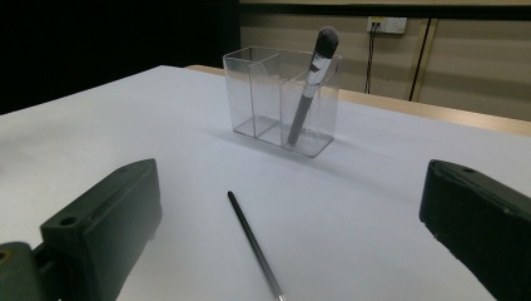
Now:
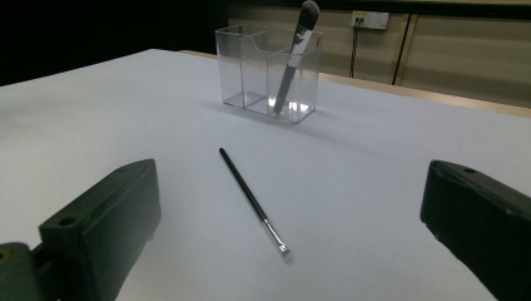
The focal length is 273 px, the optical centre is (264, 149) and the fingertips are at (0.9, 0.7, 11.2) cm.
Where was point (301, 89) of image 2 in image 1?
[318, 119]
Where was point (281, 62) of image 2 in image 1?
[295, 89]
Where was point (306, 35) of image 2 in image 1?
[324, 64]
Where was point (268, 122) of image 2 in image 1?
[282, 155]
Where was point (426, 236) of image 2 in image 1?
out of view
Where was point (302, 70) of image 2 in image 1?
[319, 98]
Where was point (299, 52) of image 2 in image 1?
[316, 81]
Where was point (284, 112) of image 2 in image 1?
[300, 143]
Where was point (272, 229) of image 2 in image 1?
out of view
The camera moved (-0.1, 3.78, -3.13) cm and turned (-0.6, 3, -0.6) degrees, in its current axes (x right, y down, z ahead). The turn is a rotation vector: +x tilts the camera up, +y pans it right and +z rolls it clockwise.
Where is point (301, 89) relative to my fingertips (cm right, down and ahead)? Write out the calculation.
In image 1: (318, 119)
Lens distortion: small
Without the rotation = (318, 119) rotated by (0.6, -3, 0.6) degrees = (304, 117)
Disparity in y = 117 - 89 = 28 px
Pixels from centre = 117 - 149 = -32 px
Depth = (focal length × move down - pixels from centre × move ahead) / disparity = (273 × 3.78 - (-32) × (-3.13)) / 28 = (1031.94 - 100.16) / 28 = 931.78 / 28 = 33.3 cm
Right of the camera = (x - centre x) × depth / focal length = (301 - 264) × 33.3 / 273 = 4.5 cm
Down from the camera = (y - centre y) × depth / focal length = (89 - 149) × 33.3 / 273 = -7.3 cm
From the fingertips = (right, down, depth) - fingertips = (4.5, -7.3, 33.3) - (0.9, 0.7, 11.2) = (3.6, -8.0, 22.1) cm
Between the fingers? no
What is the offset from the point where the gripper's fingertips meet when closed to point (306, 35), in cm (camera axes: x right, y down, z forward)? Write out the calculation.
In image 1: (324, 64)
Lens distortion: small
Without the rotation = (324, 64) rotated by (0.6, -3, 0.6) degrees = (310, 62)
Disparity in y = 62 - 35 = 27 px
Pixels from centre = 62 - 149 = -87 px
Depth = (focal length × move down - pixels from centre × move ahead) / disparity = (273 × 3.78 - (-87) × (-3.13)) / 27 = (1031.94 - 272.31) / 27 = 759.63 / 27 = 28.1 cm
Right of the camera = (x - centre x) × depth / focal length = (306 - 264) × 28.1 / 273 = 4.3 cm
Down from the camera = (y - centre y) × depth / focal length = (35 - 149) × 28.1 / 273 = -11.7 cm
From the fingertips = (right, down, depth) - fingertips = (4.3, -11.7, 28.1) - (0.9, 0.7, 11.2) = (3.4, -12.4, 16.9) cm
Between the fingers? no
